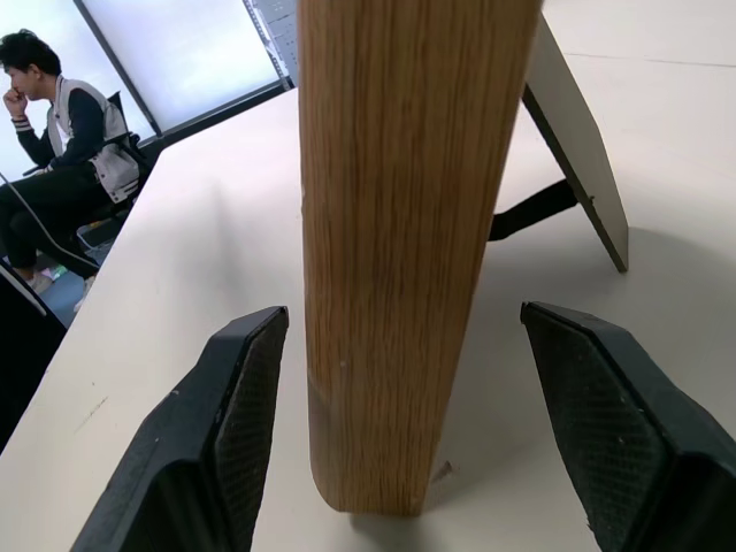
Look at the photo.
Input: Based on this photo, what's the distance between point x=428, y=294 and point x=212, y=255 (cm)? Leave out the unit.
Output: 23.6
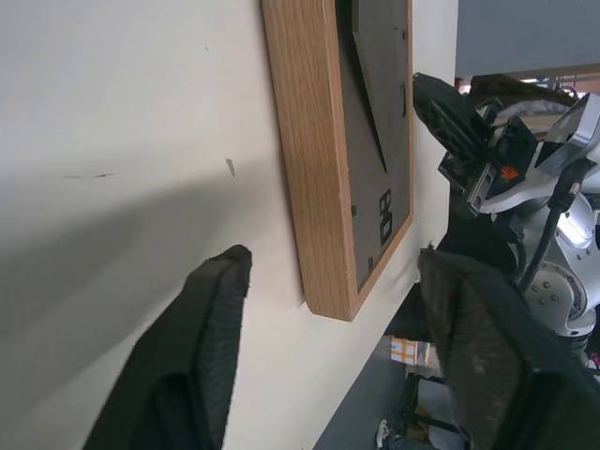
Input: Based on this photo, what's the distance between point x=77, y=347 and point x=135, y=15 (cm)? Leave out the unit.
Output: 8.2
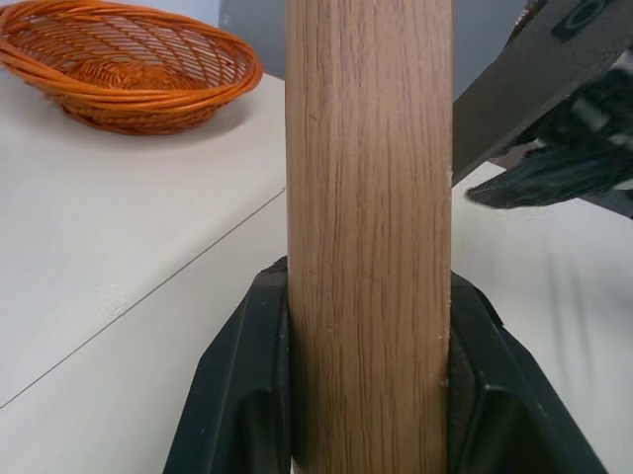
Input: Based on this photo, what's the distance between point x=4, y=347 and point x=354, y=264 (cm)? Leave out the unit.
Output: 24.8
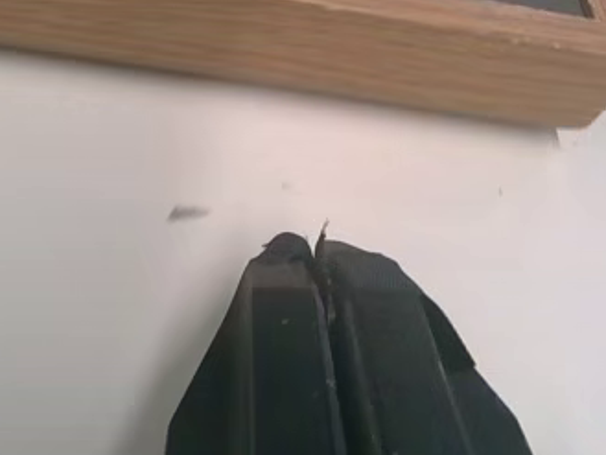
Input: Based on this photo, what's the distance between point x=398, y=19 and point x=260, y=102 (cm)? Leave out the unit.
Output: 3.0
